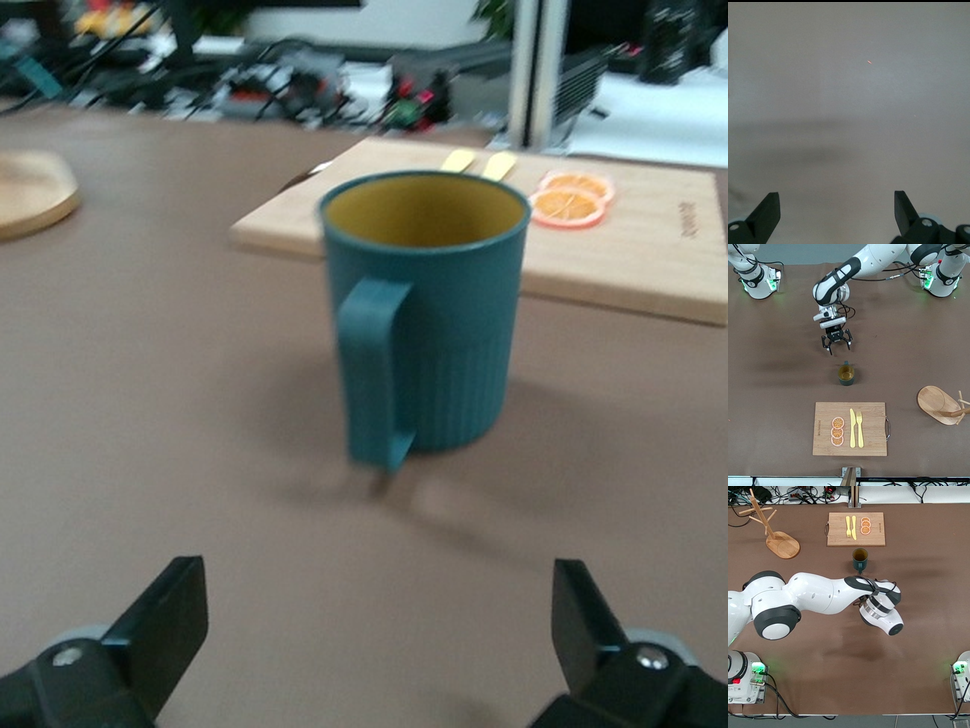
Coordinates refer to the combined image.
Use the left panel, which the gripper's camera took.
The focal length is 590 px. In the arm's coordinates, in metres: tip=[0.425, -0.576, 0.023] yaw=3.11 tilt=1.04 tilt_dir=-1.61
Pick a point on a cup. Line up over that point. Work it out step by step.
Cup: pixel (422, 319)
Spot straight below the gripper: (382, 654)
Gap right in the image ~ 0.013 m
Gap up in the image ~ 0.082 m
Image right, in the arm's axes = (cos(yaw), sin(yaw)) = (cos(3.11), sin(3.11)) = (-1.000, 0.032)
Image up, in the arm's axes = (-sin(yaw), cos(yaw)) = (-0.032, -1.000)
Move = gap right * image right + gap up * image up = 0.013 * (-1.000, 0.032) + 0.082 * (-0.032, -1.000) = (-0.016, -0.082) m
New position = tip + move = (0.425, -0.576) + (-0.016, -0.082) = (0.409, -0.658) m
Distance to move = sqrt((-0.016)**2 + (-0.082)**2) = 0.084 m
Already lined up (within 0.02 m)? 0.084 >= 0.02, so no
